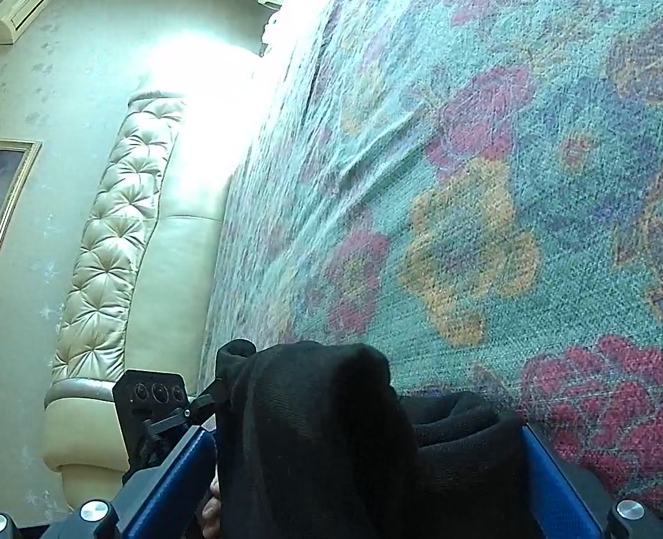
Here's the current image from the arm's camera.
Q1. i need the depth for the spot at pixel <450, 504>
A1. ~0.09 m

Q2. What's the distance to the spot at pixel <210, 189> from the camera position?
A2. ~1.49 m

Q3. Which sits further from the lens, the spot at pixel <175, 47> or the spot at pixel <396, 350>?
A3. the spot at pixel <175, 47>

Q4. I want to know how far the spot at pixel <334, 485> is from the spot at pixel <66, 281>.
A4. ~1.86 m

Q5. distance the spot at pixel <210, 189> and the spot at pixel <183, 8>
A5. ~1.69 m

Q6. I want to know how far the spot at pixel <175, 47> is from the spot at pixel <450, 504>.
A6. ~2.33 m

